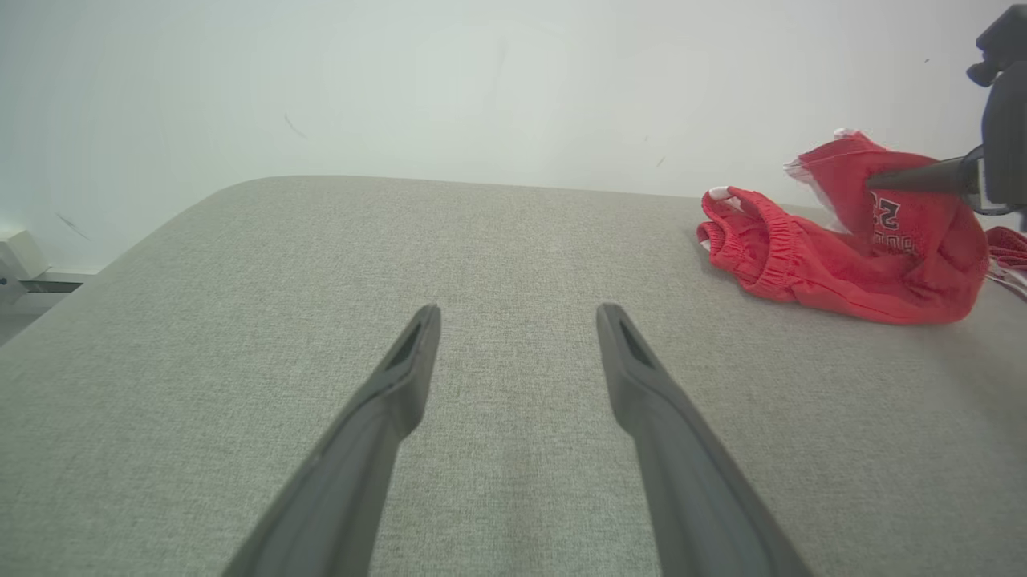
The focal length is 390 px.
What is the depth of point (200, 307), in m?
0.27
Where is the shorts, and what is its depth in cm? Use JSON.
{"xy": [842, 265], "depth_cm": 28.5}
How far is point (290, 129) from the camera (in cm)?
59.4
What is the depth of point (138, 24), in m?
0.50
